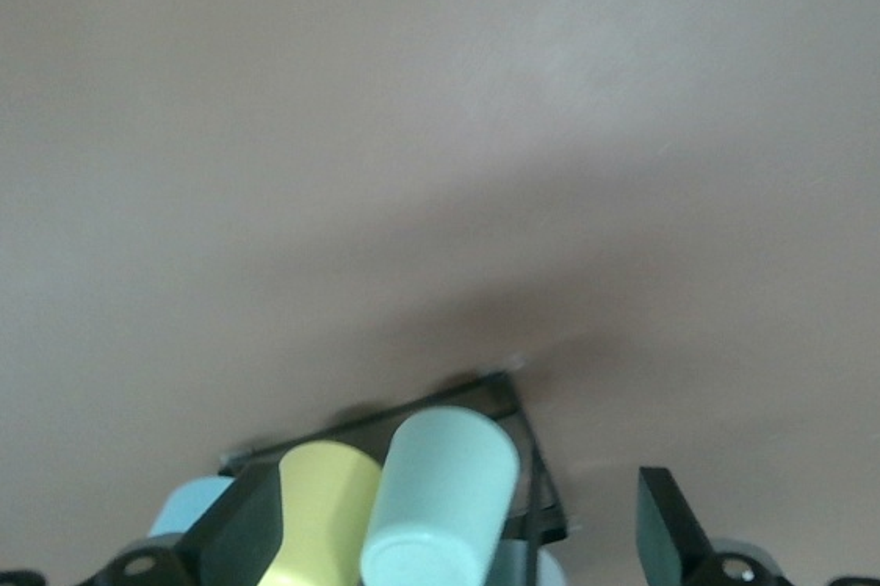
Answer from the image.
Work out how far the gripper fingertips are from the mint cup seen at (445, 510). (in centimeters)
Approximately 11.2 cm
